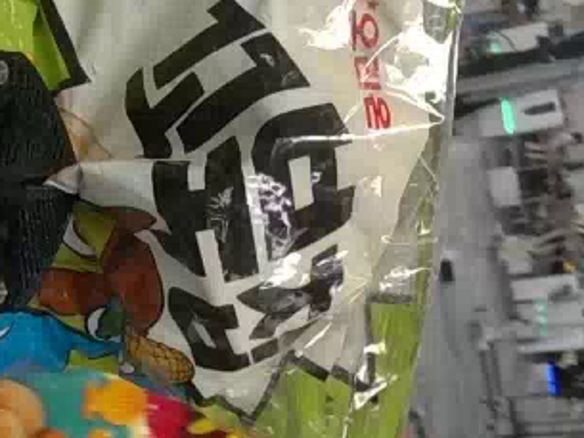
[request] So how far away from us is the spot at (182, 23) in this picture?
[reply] 19.0 cm
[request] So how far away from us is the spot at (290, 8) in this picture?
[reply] 18.2 cm
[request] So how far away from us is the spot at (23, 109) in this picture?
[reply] 16.0 cm
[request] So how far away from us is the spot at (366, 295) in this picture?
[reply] 20.0 cm
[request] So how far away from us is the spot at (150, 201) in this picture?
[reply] 17.5 cm
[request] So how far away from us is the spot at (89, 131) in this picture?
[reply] 20.0 cm
